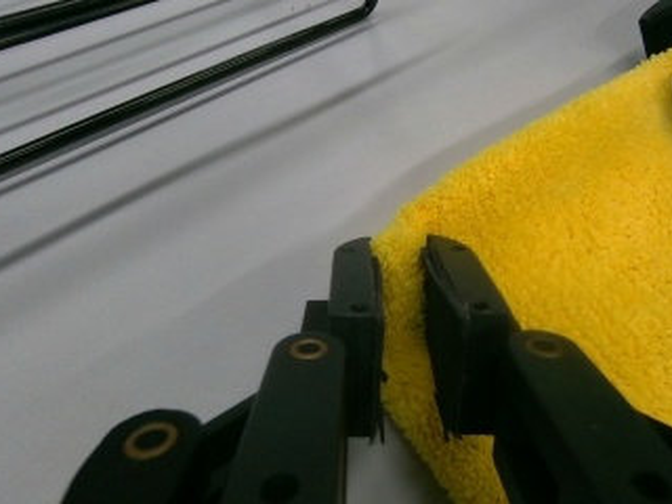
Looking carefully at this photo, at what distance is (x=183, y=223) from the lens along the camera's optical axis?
0.384 feet

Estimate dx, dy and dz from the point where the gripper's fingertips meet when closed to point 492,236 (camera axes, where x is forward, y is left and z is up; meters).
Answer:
(-0.012, -0.020, 0.010)

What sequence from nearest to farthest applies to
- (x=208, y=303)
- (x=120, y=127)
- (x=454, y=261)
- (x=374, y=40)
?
(x=454, y=261)
(x=208, y=303)
(x=120, y=127)
(x=374, y=40)

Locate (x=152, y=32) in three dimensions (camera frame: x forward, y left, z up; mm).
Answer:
(147, 59, 71)

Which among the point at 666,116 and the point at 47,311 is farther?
the point at 666,116

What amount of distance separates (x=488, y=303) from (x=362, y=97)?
9.4cm

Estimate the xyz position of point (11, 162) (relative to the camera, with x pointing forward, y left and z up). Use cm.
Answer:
(11.9, 8.3, 2.3)

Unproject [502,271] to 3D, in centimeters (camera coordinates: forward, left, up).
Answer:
(9.8, -3.6, -0.4)

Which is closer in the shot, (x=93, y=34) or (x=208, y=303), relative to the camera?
(x=208, y=303)

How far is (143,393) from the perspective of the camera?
97 millimetres

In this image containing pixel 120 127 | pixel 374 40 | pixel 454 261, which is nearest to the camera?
pixel 454 261

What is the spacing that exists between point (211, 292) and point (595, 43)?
0.559ft

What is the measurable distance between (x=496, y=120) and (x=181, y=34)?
10.6 centimetres

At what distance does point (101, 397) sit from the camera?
9.6cm

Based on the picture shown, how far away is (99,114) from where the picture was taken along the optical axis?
5.03 inches

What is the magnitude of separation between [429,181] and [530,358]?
78 mm

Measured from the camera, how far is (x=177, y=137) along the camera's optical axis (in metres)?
0.129

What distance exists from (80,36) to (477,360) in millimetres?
150

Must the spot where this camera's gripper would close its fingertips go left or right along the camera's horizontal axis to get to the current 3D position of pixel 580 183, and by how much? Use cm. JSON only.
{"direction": "right", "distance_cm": 4.5}

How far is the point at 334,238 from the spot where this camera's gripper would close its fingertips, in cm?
1.9

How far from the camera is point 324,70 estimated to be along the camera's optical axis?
148mm

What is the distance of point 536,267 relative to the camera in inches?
3.84

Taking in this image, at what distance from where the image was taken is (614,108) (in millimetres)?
114

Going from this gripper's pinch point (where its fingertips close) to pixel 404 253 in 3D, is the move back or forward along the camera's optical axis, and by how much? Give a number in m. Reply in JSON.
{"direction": "back", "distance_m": 0.020}

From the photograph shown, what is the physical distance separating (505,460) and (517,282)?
42mm

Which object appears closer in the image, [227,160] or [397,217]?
[397,217]

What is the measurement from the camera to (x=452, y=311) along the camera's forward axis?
0.243ft
